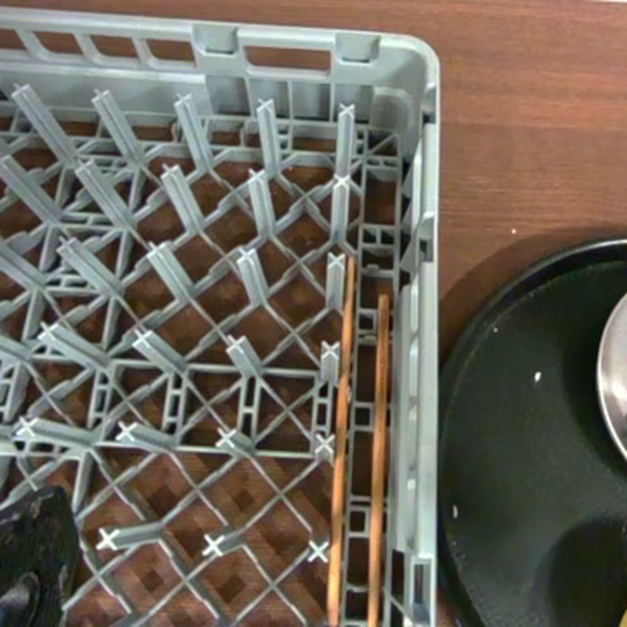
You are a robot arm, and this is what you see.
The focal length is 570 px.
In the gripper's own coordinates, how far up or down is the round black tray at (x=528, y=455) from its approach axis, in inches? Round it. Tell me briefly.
Go 7in down.
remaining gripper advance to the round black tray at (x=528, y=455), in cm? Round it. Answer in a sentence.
The forward distance from the fingertips along the gripper's axis to the round black tray at (x=528, y=455) is 24cm.
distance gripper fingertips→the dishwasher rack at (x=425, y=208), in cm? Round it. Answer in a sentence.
From the fingertips, the distance to the dishwasher rack at (x=425, y=208) comes to 27cm.
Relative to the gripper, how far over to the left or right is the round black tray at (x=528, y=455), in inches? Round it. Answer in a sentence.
For the fingers to line up with the round black tray at (x=528, y=455), the hand should shift 5in right.
